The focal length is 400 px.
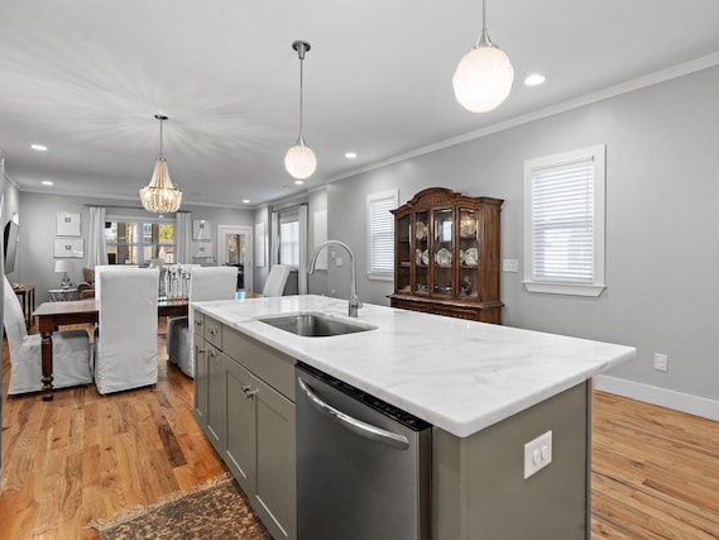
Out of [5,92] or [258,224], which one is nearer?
[5,92]

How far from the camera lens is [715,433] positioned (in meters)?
2.54

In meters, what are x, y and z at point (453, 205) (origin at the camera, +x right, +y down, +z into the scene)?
(0.97, -0.67, 4.09)

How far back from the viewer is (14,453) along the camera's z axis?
248 cm

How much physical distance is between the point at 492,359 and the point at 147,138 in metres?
4.77

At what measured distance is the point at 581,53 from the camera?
2688 mm

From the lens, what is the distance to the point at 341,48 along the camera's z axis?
268cm

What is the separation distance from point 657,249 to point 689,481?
1680 mm

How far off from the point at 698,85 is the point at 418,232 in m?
2.63

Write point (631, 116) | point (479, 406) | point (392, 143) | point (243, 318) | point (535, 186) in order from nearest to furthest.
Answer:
point (479, 406) → point (243, 318) → point (631, 116) → point (535, 186) → point (392, 143)

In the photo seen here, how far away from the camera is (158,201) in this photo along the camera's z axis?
14.3 feet

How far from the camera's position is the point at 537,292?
375 centimetres

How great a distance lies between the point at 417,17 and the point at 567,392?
86.9 inches

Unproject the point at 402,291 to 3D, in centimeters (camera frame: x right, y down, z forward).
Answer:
(52, 26, 479)

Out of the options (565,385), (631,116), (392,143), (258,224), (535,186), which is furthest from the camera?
(258,224)

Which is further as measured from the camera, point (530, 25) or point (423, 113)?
point (423, 113)

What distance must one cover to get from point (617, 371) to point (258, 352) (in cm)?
305

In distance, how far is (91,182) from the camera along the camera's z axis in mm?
7288

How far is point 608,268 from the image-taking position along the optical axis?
325 cm

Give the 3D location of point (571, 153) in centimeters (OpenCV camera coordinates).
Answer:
(187, -102, 345)

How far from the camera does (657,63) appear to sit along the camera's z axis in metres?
2.82

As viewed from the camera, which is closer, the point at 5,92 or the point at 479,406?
the point at 479,406

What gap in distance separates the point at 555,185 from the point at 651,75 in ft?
3.39
